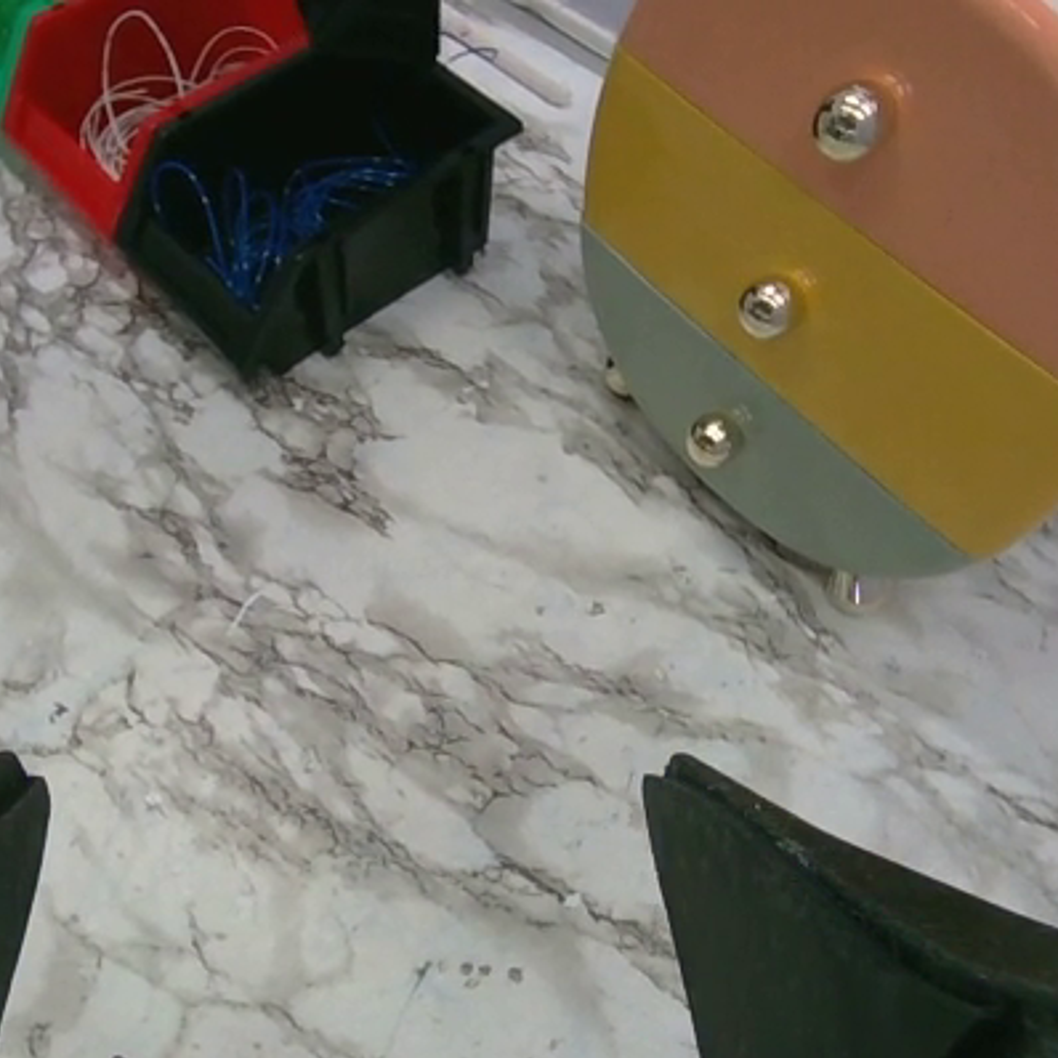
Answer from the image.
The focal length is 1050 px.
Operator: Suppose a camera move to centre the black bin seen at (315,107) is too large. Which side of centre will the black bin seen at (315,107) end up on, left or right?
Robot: right
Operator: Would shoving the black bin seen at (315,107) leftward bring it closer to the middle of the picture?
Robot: no
